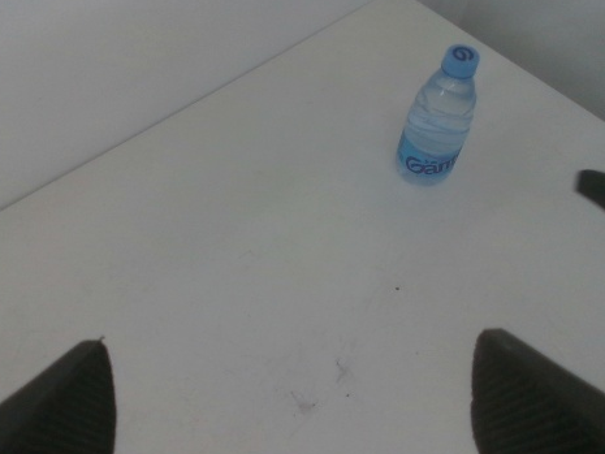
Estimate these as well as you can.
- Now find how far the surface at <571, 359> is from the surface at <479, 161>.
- ~24 cm
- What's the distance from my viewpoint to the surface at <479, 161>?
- ~70 cm
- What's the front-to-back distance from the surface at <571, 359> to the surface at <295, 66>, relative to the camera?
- ~23 cm
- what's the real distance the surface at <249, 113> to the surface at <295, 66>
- ~11 cm
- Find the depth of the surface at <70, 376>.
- ~10 cm
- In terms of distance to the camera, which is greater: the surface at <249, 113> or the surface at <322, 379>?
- the surface at <249, 113>
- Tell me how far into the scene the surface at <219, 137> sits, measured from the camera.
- ~72 cm
